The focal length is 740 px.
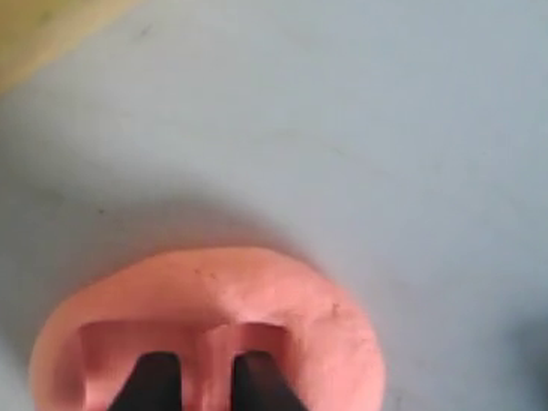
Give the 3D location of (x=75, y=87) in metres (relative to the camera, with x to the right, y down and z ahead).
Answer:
(-0.035, -0.021, 0.128)

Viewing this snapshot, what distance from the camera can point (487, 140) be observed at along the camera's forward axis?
0.436ft

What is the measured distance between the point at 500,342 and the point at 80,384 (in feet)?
0.25

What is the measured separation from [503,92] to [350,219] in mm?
34

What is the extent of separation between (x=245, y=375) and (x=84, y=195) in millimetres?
48

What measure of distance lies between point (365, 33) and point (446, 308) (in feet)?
0.17

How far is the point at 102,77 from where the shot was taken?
0.420ft

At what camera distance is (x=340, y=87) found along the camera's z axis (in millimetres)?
130

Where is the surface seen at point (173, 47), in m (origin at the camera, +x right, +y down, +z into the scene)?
(-0.017, -0.028, 0.127)

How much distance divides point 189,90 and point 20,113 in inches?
1.21

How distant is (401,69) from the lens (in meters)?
0.13

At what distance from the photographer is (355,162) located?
0.13 meters

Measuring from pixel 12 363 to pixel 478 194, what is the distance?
92 millimetres

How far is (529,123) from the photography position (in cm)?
13.3

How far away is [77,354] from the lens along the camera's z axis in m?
0.13

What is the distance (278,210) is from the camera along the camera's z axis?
13.5cm

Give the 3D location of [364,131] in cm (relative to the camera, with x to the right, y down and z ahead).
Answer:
(1.6, -1.3, 13.2)

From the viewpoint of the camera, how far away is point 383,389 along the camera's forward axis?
0.14m
